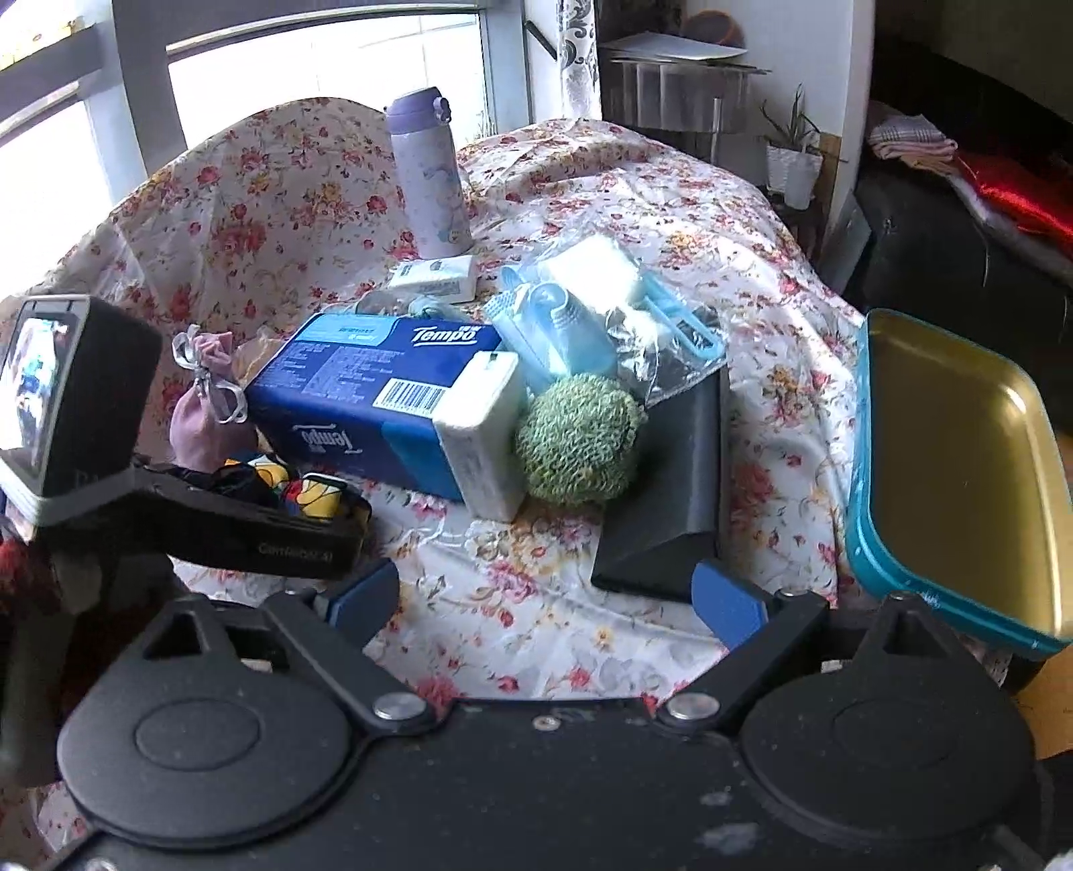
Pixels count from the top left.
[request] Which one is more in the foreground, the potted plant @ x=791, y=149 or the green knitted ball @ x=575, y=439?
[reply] Checking the potted plant @ x=791, y=149 against the green knitted ball @ x=575, y=439, the one with less depth is the green knitted ball.
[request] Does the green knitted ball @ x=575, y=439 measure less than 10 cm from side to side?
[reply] Yes.
